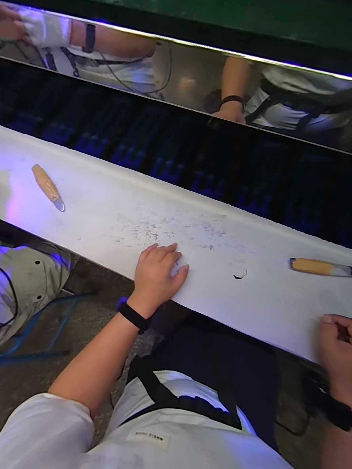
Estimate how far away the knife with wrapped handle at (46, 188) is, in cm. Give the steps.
Edges: (33, 166), (64, 211)
True span: about 14.8 cm
Span in the image = sqrt((64 - 33)^2 + (211 - 166)^2) = 55 px
Focal length: about 200 px
Distance from the camera = focal length * true span / span in the image = 200 * 14.8 / 55 = 53.8 cm
